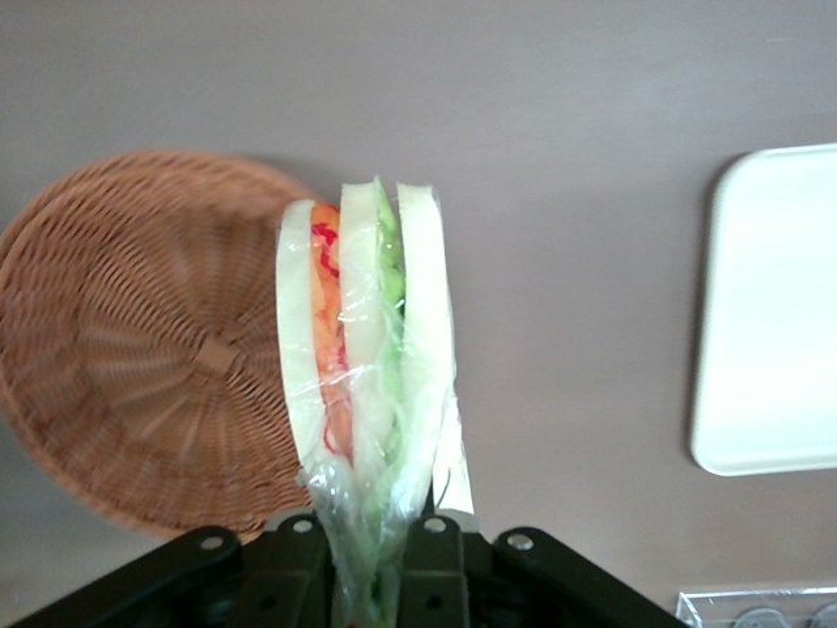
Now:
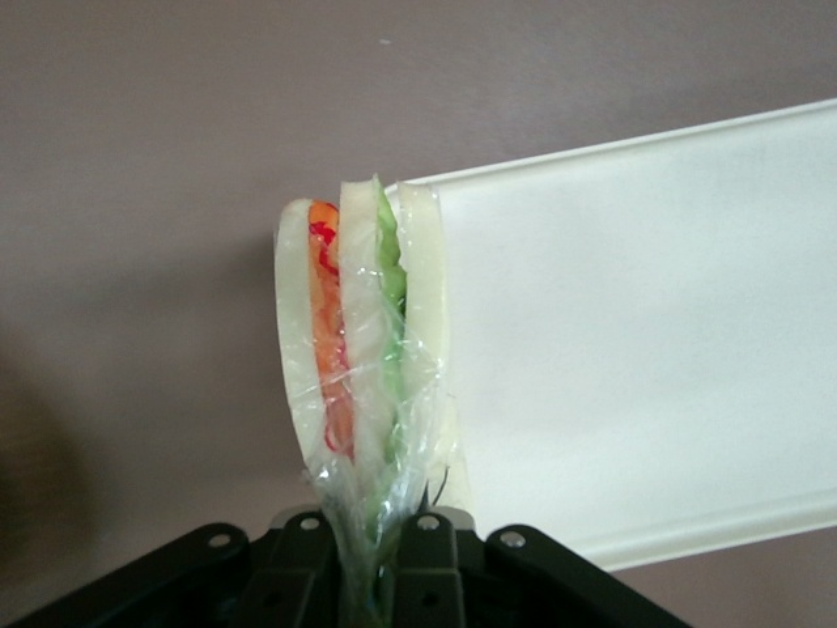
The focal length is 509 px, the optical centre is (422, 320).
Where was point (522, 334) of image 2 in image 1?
[809, 274]
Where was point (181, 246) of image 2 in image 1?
[576, 178]
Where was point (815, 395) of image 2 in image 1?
out of view
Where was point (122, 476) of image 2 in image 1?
[479, 353]
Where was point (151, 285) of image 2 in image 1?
[545, 206]
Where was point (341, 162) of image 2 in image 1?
[713, 126]
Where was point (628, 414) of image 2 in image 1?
out of view
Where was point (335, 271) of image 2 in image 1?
moved
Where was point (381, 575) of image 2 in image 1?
moved
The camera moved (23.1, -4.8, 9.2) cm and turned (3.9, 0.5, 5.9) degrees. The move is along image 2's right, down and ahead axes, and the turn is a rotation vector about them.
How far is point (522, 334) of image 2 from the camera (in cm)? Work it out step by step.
In image 1: (809, 274)
Lens distortion: small
Corrected for the turn = (809, 274) rotated by (-3.9, -0.5, -5.9) degrees = (795, 270)
Parallax in x = 795 - 522 = 273 px
Pixels from centre = 795 - 422 = 373 px
Depth = (focal length * move right - pixels from centre * move ahead) / parallax = (509 * 23.1 - 373 * 9.2) / 273 = (11757.9 - 3431.6) / 273 = 8326.3 / 273 = 30.5 cm
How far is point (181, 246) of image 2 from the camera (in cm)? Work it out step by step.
In image 1: (576, 178)
Lens distortion: small
Corrected for the turn = (576, 178) rotated by (-3.9, -0.5, -5.9) degrees = (555, 201)
Parallax in x = 555 - 181 = 374 px
Pixels from centre = 555 - 422 = 133 px
Depth = (focal length * move right - pixels from centre * move ahead) / parallax = (509 * 23.1 - 133 * 9.2) / 374 = (11757.9 - 1223.6) / 374 = 10534.3 / 374 = 28.2 cm
